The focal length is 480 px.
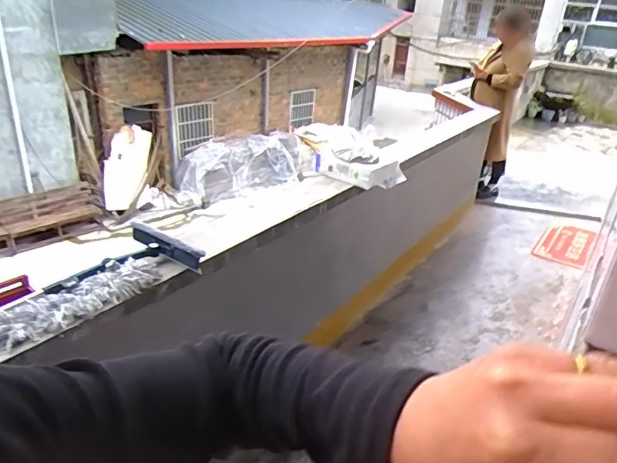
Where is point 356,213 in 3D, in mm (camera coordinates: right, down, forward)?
(209, -79, 2093)

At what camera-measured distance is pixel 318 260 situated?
223.8 centimetres

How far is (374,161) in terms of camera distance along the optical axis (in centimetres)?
200.4

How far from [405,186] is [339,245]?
41.1 centimetres

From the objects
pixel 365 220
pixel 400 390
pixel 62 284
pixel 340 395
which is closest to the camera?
pixel 400 390

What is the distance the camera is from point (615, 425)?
17.4cm

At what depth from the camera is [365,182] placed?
6.430 feet

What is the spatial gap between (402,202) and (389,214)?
82mm

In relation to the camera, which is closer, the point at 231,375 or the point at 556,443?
the point at 556,443

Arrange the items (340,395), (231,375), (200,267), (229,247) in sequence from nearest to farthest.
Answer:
(340,395), (231,375), (200,267), (229,247)

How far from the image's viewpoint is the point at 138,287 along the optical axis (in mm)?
1208

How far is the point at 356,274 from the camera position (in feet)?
8.493

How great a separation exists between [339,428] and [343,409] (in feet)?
0.037

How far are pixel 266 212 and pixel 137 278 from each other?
0.573 m

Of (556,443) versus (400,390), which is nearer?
(556,443)

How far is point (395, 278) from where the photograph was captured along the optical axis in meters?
2.757

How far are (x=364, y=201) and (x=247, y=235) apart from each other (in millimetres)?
681

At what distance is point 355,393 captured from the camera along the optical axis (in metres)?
0.275

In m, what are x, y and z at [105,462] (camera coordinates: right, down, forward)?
(-0.120, 0.136, 0.287)

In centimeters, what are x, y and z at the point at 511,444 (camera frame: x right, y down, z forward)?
(7.6, 8.0, 17.7)

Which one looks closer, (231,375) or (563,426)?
(563,426)

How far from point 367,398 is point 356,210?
1827mm

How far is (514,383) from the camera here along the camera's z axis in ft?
0.623
